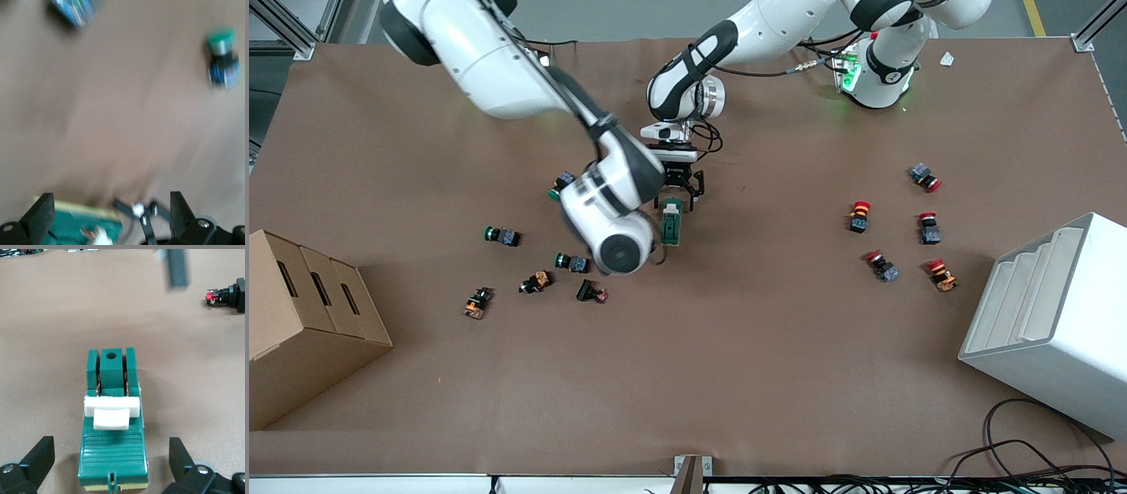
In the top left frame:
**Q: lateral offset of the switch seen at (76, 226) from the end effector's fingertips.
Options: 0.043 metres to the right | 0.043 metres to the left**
0.043 metres to the left

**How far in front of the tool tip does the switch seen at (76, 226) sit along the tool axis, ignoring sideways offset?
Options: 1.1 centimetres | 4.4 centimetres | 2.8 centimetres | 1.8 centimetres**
4.4 centimetres

